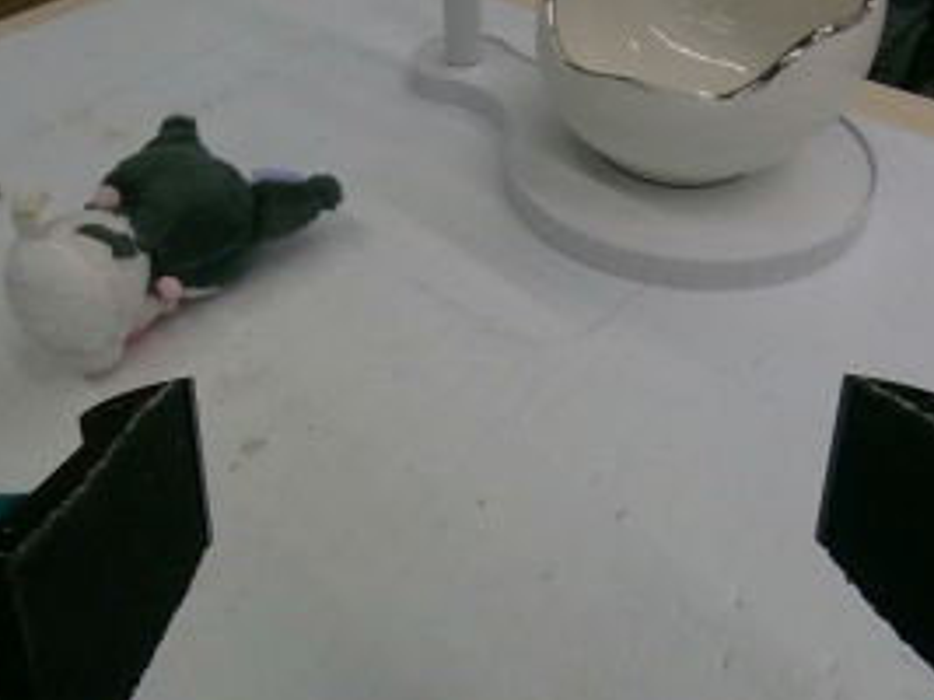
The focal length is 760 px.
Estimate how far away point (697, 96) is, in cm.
27.6
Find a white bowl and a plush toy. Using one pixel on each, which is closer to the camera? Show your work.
White bowl: at (704, 61), depth ≈ 35.9 cm
Plush toy: at (106, 267), depth ≈ 26.7 cm
Compare the depths: 26.7 < 35.9
Closer to the camera: plush toy
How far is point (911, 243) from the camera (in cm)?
31.9
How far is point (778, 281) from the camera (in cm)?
30.6
